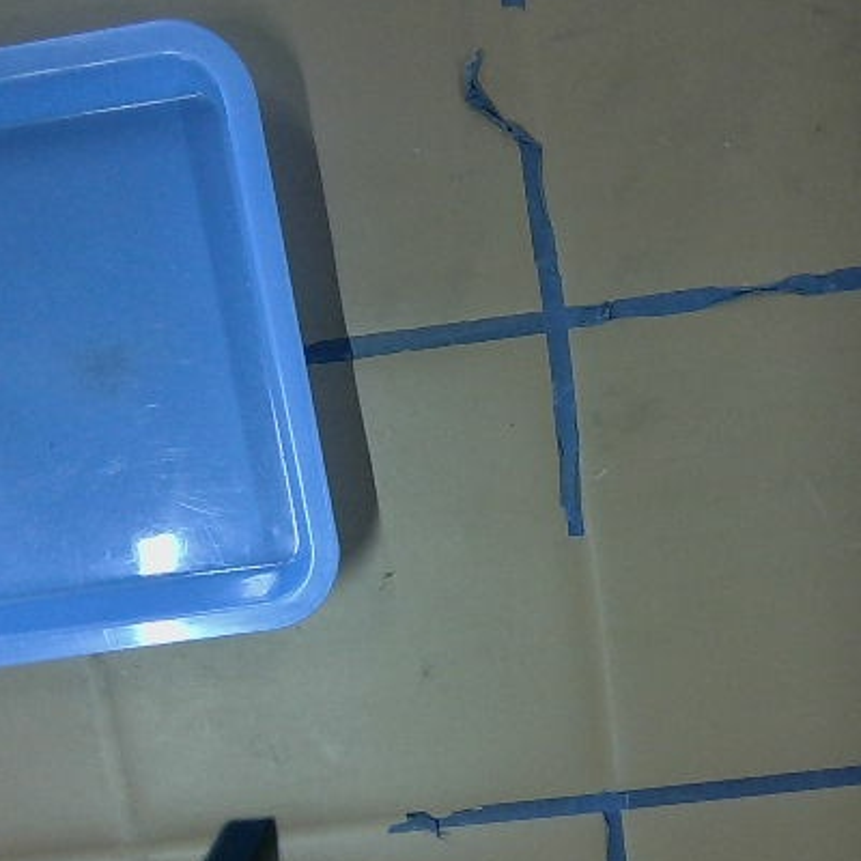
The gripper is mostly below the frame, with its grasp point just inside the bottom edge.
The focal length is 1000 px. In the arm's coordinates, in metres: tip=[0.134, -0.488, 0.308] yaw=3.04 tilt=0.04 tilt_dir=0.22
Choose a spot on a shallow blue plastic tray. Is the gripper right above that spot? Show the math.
Shallow blue plastic tray: pixel (65, 459)
Spot straight below the gripper: (557, 514)
Gap right in the image ~ -0.233 m
Gap up in the image ~ 0.031 m
Image right, in the arm's axes = (cos(yaw), sin(yaw)) = (cos(3.04), sin(3.04)) = (-0.995, 0.101)
Image up, in the arm's axes = (-sin(yaw), cos(yaw)) = (-0.101, -0.995)
Move = gap right * image right + gap up * image up = -0.233 * (-0.995, 0.101) + 0.031 * (-0.101, -0.995) = (0.229, -0.054) m
New position = tip + move = (0.134, -0.488) + (0.229, -0.054) = (0.363, -0.542) m
Distance to move = sqrt(0.229**2 + (-0.054)**2) = 0.235 m
Lined up (within 0.02 m)? 0.235 >= 0.02, so no
